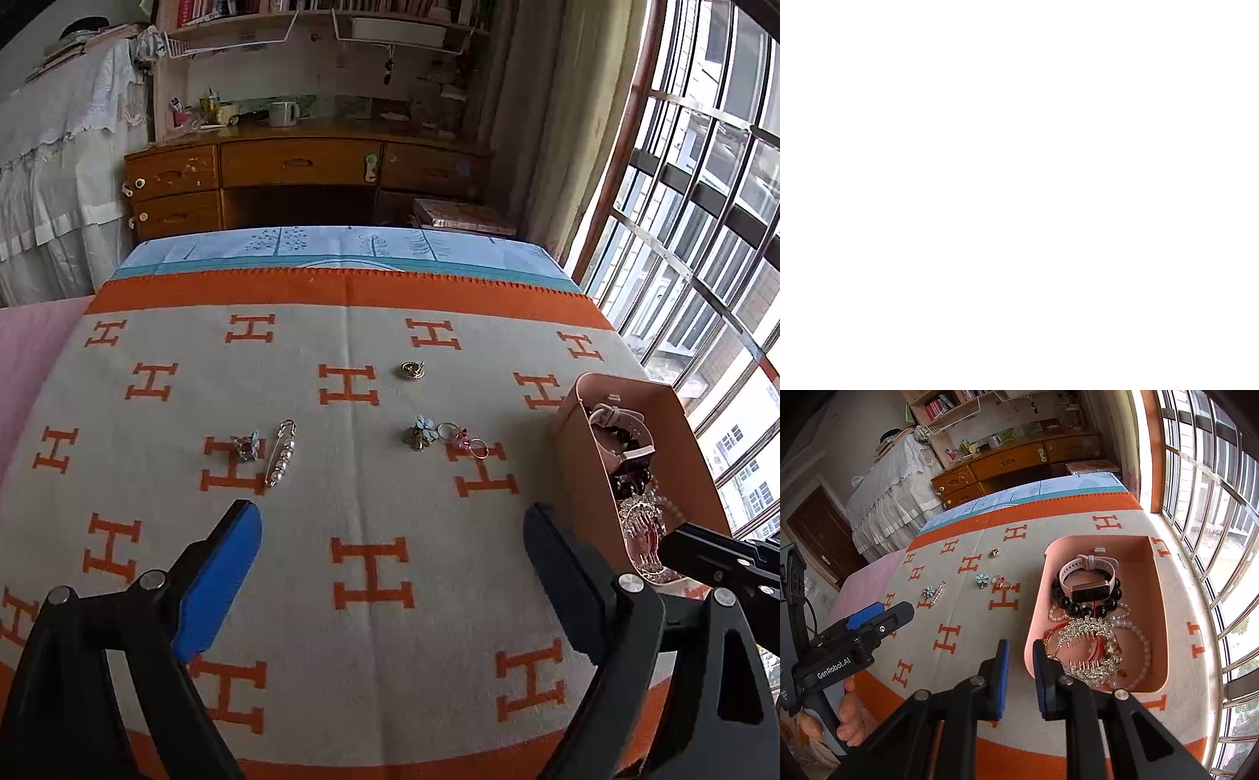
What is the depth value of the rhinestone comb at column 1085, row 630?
~17.0 centimetres
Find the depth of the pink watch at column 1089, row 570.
~23.1 centimetres
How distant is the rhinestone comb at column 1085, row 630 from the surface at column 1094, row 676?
~4.7 centimetres
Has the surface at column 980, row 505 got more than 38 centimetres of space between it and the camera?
Yes
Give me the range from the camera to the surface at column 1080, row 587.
~18.3 centimetres
